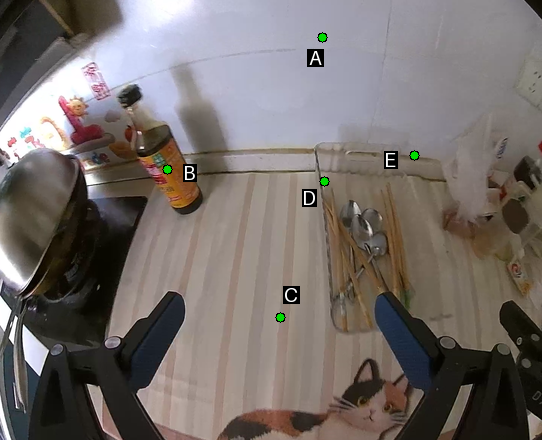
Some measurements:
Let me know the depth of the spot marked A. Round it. 22 cm
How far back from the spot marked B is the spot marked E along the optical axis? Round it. 5 cm
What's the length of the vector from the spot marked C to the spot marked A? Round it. 37 cm
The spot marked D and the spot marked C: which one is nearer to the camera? the spot marked C
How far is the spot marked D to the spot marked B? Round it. 26 cm
